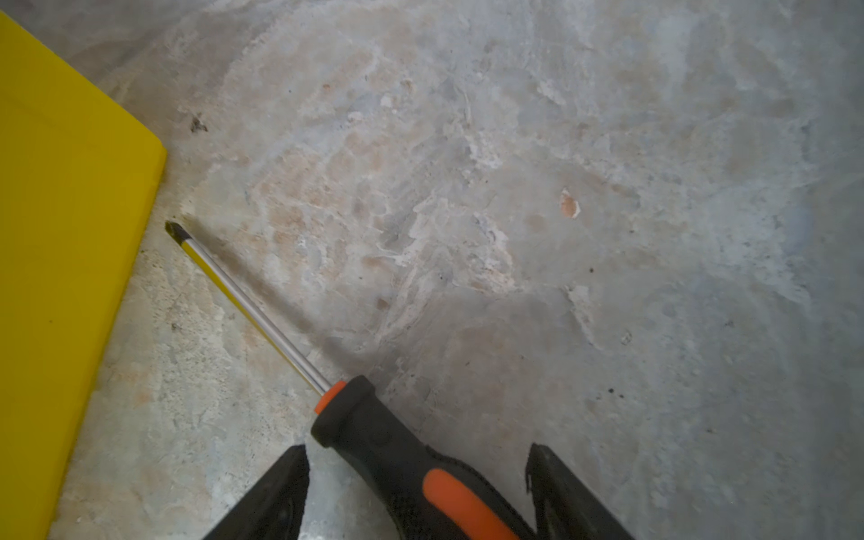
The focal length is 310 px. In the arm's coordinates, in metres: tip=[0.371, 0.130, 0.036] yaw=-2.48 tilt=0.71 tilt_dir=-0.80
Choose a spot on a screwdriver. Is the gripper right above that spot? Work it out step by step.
Screwdriver: pixel (374, 434)
Spot straight below the gripper: (431, 409)
Offset right in the picture ≈ -0.015 m
Offset up in the picture ≈ -0.002 m
Picture right, in the arm's axes = (cos(yaw), sin(yaw)) = (cos(-2.48), sin(-2.48)) = (-0.789, -0.614)
Picture up, in the arm's axes = (-sin(yaw), cos(yaw)) = (0.614, -0.789)
Move = offset right × picture right + offset up × picture up = -0.015 × (-0.789, -0.614) + (-0.002) × (0.614, -0.789) = (0.011, 0.011) m
Target = tip + move = (0.371, 0.130) + (0.011, 0.011) = (0.382, 0.141) m
Length of the move = √(0.011² + 0.011²) = 0.016 m
Lined up (within 0.02 m)? 0.016 < 0.02, so yes
